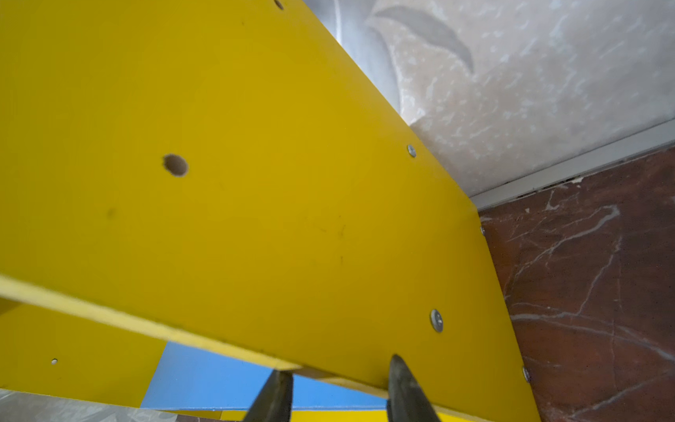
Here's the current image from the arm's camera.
[INFO] range the surface at 517,198 to the shelf at pixel 254,180: 29.4 cm.
[INFO] the surface at 328,349-the surface at 651,272 closer to camera: The surface at 328,349.
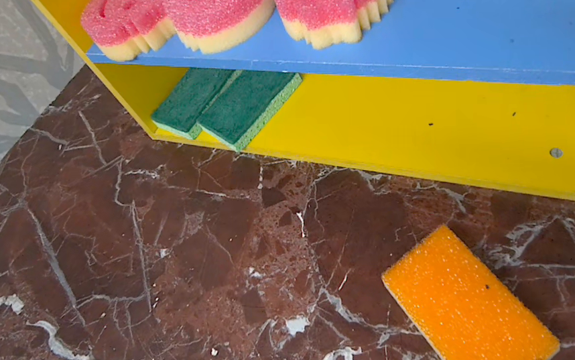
[INFO] range the surface at 258,221 to the orange sponge at pixel 469,316: 22.1 cm.
[INFO] the surface at 395,15-the surface at 258,221 closer to camera: The surface at 395,15.
